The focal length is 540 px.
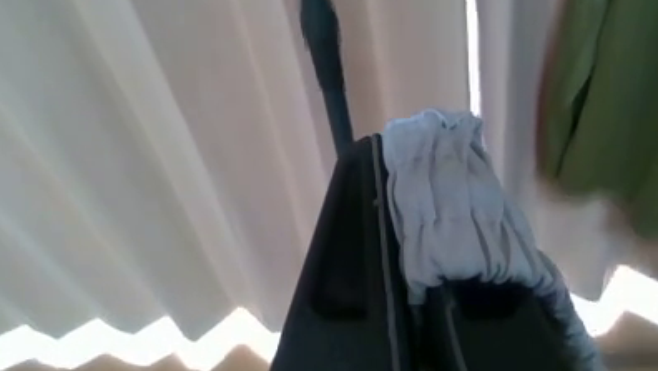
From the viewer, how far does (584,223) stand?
88.5 cm

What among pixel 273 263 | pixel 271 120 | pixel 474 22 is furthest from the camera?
pixel 273 263

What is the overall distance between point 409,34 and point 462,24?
2.75 inches

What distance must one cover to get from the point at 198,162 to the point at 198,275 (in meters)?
0.34

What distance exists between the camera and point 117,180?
0.85 metres

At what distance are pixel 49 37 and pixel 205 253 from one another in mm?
459

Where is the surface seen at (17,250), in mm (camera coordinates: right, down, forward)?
(-551, 114, 980)

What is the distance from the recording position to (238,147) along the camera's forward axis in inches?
31.24

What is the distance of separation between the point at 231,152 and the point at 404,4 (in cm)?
32.4

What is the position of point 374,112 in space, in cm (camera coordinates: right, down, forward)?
(6.3, -10.5, 77.2)

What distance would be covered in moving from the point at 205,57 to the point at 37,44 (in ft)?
0.68

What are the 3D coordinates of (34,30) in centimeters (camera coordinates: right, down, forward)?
(-36.3, -19.1, 67.8)

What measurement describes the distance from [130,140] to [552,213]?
676mm

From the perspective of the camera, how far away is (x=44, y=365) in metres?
1.25

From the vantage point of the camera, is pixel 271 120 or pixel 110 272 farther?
pixel 110 272

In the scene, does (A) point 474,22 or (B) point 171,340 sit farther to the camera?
(B) point 171,340

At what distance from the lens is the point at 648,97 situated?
58.5cm

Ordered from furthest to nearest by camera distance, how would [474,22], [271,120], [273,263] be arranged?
[273,263] → [271,120] → [474,22]

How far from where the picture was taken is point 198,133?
2.471 feet

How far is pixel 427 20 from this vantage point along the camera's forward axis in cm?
63.7

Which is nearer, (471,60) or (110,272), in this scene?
(471,60)

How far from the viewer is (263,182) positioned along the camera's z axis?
0.85 meters

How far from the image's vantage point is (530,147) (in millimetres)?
780
